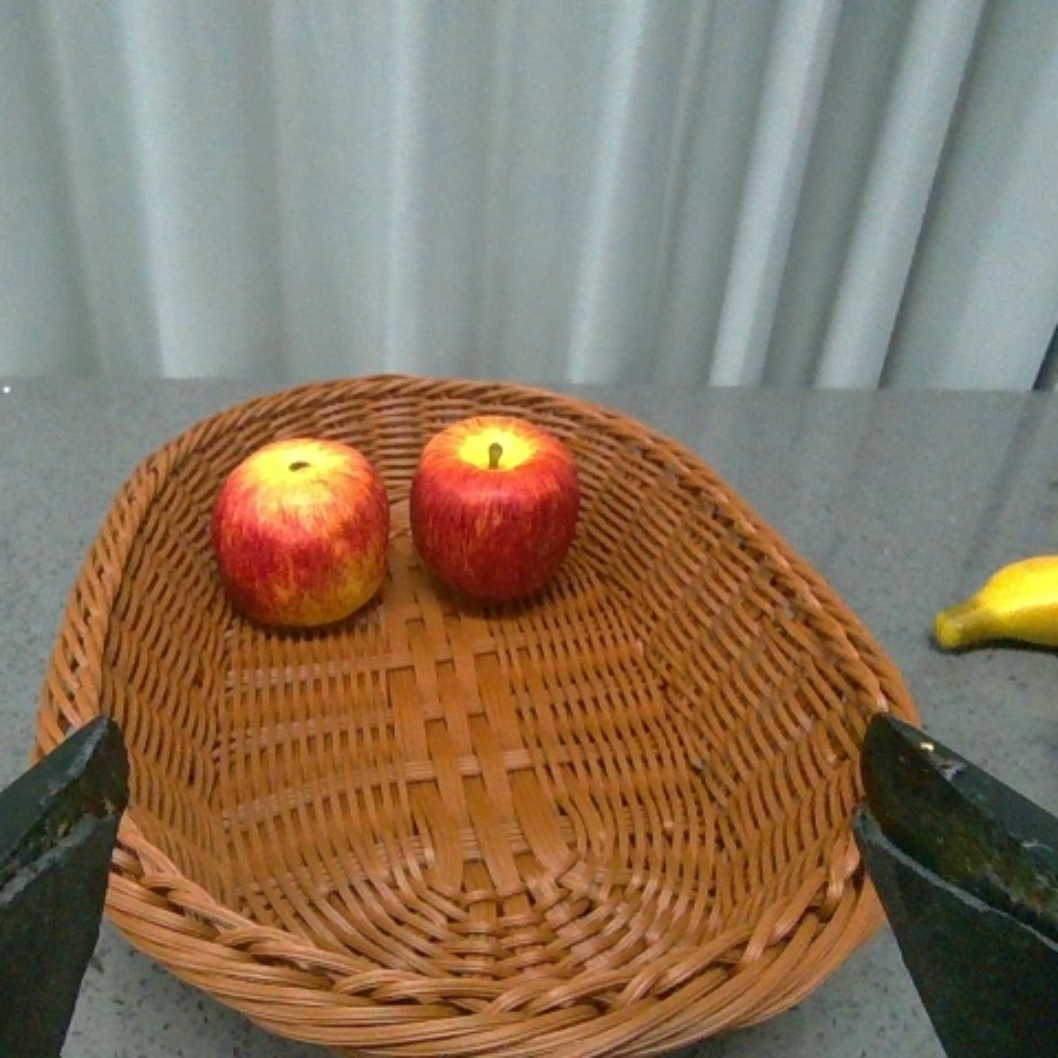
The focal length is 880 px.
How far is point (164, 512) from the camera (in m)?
0.346
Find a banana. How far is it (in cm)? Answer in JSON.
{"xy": [1045, 600], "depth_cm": 36.0}
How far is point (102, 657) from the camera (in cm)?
24.9
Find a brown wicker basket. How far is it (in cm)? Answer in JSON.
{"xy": [433, 825], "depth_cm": 26.6}
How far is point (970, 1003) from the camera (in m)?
0.082
